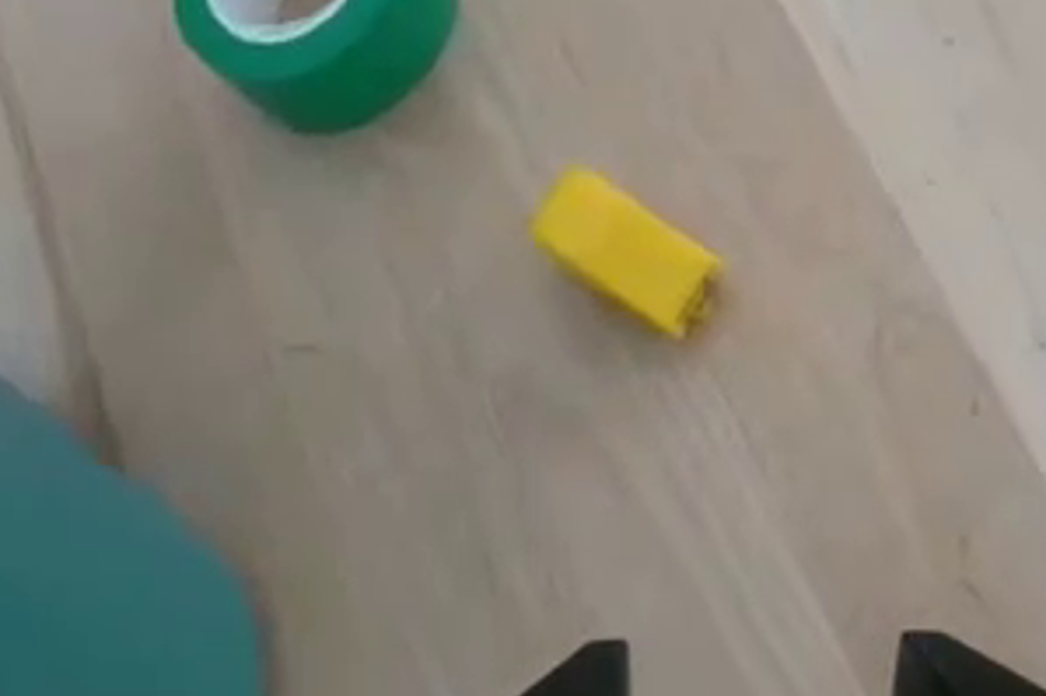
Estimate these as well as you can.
How wide does the hand have to open to take the small yellow block at pixel <634, 257> in centimeters? -> 1.8 cm.
distance the small yellow block at pixel <634, 257> and the green tape at pixel <334, 64>
(Unit: centimeters) -> 8.7 cm.
What does the small yellow block at pixel <634, 257> measure lengthwise in centimeters? -> 3.7 cm.
What's the camera's distance to the green tape at pixel <334, 64> in centimeters? -> 25.0 cm.
In this picture, how far from the camera is the small yellow block at pixel <634, 257> in centimeters? -> 22.3 cm.
